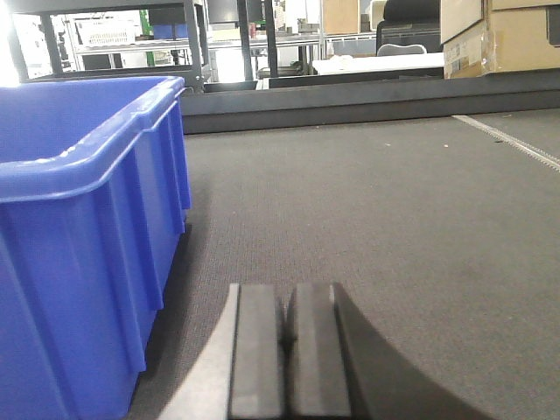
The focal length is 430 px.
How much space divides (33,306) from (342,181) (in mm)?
468

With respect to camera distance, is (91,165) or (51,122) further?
(51,122)

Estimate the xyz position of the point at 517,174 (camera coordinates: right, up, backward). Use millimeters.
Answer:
(333, 30, -608)

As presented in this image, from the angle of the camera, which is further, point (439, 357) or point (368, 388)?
point (439, 357)

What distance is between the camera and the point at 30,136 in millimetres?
523

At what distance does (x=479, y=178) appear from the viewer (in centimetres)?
60.4

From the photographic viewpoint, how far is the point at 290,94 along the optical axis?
3.017ft

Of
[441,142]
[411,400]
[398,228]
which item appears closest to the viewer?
[411,400]

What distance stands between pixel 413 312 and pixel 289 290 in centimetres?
10.5

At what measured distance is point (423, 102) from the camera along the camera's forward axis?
0.950 meters

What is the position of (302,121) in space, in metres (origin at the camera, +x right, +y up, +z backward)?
(0.053, 0.164, -0.951)

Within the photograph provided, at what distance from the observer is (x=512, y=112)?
93.9cm

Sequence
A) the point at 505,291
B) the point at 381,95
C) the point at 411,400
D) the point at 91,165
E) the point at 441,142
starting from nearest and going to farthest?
1. the point at 411,400
2. the point at 91,165
3. the point at 505,291
4. the point at 441,142
5. the point at 381,95

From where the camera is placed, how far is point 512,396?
0.874ft

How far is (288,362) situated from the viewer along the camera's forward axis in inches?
3.39

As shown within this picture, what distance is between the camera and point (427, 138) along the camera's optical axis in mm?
805

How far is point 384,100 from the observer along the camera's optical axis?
93.8 cm

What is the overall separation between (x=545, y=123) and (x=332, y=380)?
923 mm

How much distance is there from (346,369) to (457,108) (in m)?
0.986

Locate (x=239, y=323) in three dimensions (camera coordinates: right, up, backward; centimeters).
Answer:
(-0.9, -2.8, -9.5)

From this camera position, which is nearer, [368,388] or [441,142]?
[368,388]

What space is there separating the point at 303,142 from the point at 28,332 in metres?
0.667

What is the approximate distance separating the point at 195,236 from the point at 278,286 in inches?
5.78
